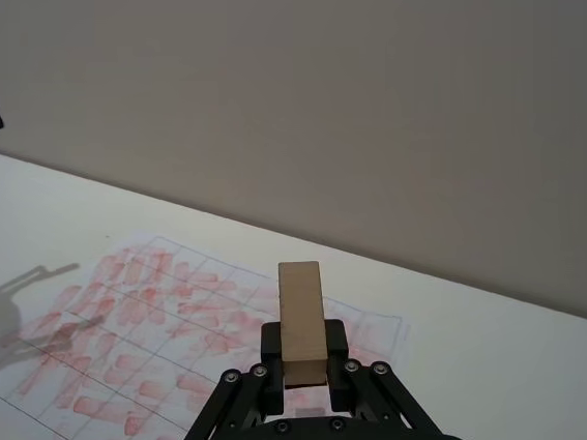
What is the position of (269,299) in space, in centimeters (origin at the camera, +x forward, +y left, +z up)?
(35.7, 2.1, -7.0)

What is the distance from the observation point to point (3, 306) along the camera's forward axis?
350 mm

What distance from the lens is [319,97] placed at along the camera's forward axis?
1.156 ft

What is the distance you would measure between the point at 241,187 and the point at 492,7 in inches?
10.94

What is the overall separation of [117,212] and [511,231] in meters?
0.399

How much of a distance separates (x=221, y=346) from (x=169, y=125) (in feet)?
0.836

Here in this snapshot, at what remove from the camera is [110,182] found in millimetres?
544

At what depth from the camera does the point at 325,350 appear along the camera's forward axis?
6.08 inches

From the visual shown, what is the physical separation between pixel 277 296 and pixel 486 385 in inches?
6.89

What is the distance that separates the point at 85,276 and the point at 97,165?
0.706 feet

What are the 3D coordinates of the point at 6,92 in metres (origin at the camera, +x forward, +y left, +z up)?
(0.540, 0.381, 0.169)

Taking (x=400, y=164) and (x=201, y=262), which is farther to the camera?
(x=201, y=262)

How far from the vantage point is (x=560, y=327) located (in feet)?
1.062

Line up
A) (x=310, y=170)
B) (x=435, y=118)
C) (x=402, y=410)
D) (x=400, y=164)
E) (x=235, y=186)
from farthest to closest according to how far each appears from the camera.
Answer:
(x=235, y=186)
(x=310, y=170)
(x=400, y=164)
(x=435, y=118)
(x=402, y=410)

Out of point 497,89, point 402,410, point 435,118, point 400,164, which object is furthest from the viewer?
point 400,164

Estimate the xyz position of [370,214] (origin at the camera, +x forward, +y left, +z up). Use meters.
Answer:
(0.387, -0.073, 0.005)

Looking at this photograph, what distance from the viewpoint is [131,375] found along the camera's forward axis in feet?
0.973

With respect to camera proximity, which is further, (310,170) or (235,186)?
(235,186)

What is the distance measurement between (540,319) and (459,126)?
172 millimetres

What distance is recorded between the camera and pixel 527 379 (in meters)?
0.289

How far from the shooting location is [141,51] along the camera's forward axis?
415 mm

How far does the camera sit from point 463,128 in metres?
0.311

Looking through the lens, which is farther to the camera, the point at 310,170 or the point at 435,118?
the point at 310,170
